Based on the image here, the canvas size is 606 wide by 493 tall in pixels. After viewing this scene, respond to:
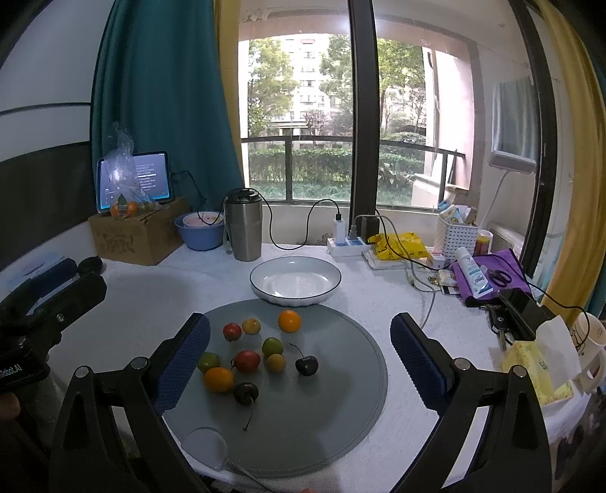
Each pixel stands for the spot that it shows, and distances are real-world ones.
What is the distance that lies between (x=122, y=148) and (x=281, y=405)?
2.378 feet

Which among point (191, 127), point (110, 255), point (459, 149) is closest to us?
point (110, 255)

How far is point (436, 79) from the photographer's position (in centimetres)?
139.0

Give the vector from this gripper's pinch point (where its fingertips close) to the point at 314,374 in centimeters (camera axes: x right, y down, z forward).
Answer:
(1.9, 12.7, 13.9)

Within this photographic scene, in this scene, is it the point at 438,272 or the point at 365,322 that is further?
the point at 438,272

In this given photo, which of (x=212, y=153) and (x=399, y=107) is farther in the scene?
(x=399, y=107)

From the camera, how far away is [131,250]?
505mm

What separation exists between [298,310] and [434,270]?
348 mm

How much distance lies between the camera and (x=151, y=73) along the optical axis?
0.467 meters

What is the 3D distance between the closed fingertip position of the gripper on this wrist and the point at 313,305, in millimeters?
289

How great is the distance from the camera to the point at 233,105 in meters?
0.499

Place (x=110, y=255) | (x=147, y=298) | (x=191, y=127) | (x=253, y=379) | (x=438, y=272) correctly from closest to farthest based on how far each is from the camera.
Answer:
(x=253, y=379)
(x=147, y=298)
(x=438, y=272)
(x=110, y=255)
(x=191, y=127)

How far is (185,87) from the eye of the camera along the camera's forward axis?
519 millimetres

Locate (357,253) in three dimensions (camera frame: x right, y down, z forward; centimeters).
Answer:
(15.3, 1.6, 60.3)

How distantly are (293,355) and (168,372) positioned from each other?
0.261 meters

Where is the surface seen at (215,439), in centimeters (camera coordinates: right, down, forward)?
(-8.7, 20.0, 16.9)

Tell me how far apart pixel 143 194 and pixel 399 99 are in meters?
1.794

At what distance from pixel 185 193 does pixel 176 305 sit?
451 mm

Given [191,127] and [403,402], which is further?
[191,127]

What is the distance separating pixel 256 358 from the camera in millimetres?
271

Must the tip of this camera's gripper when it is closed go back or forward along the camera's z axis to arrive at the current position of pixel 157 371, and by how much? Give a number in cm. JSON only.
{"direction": "back", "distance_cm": 6.6}

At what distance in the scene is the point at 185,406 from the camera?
0.680 ft

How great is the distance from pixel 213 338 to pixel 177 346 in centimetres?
27.9

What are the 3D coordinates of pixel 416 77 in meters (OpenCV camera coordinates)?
(0.929, -1.349, 1.319)

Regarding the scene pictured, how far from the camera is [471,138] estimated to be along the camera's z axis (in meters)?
1.469

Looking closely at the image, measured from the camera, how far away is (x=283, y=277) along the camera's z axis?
1.620 feet

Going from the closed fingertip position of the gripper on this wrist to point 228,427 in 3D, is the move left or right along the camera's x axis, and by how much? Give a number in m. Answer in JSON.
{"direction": "left", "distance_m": 0.079}
